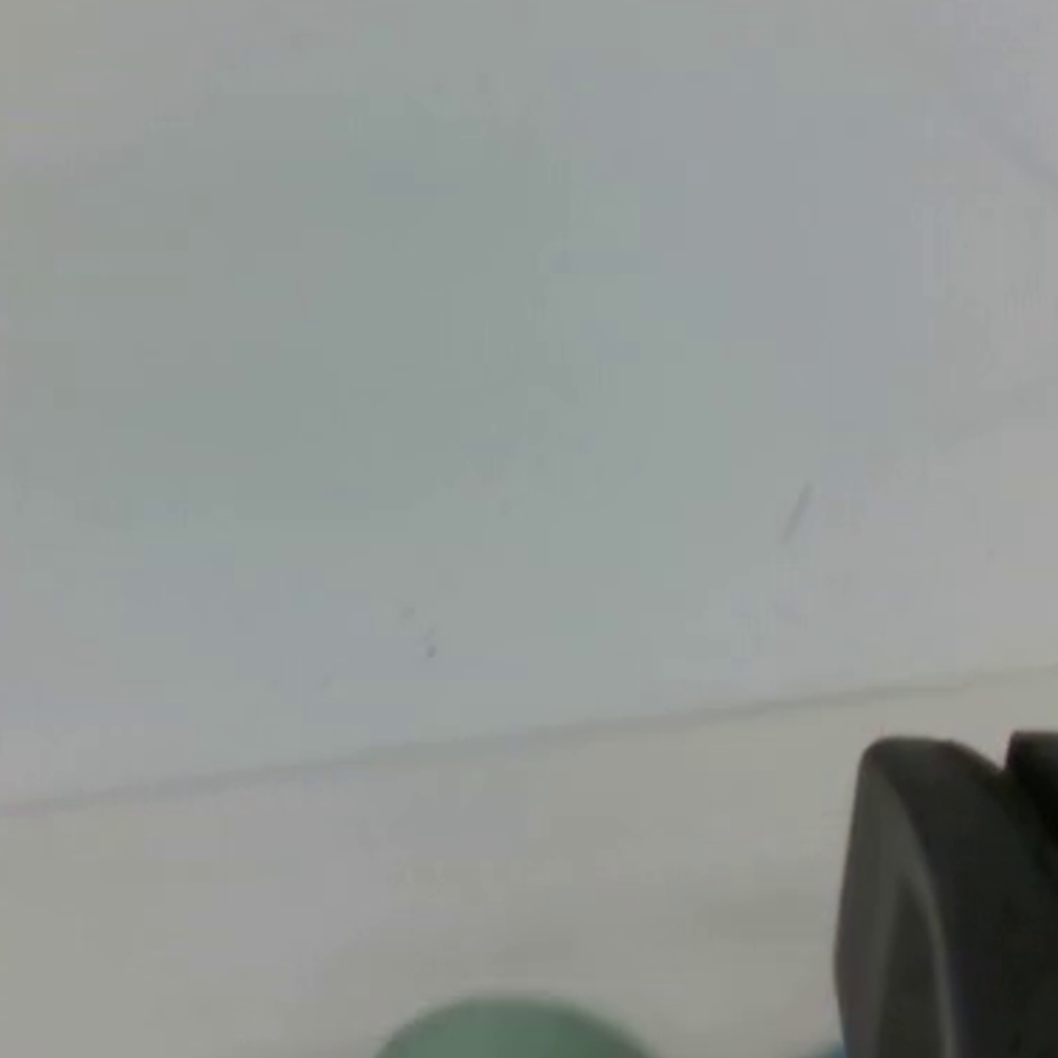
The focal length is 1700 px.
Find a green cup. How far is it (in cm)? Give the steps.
Location: (483, 1042)
Opposite edges: (387, 1042), (633, 1042)
Apparent span = 633 - 387 = 246 px
Physical span ≈ 6.2 cm
Distance = focal length × physical span / apparent span = 1700 × 6.2 / 246 = 42.8 cm
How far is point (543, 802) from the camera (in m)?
0.683
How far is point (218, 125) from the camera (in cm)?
57.3
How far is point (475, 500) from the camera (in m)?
0.664
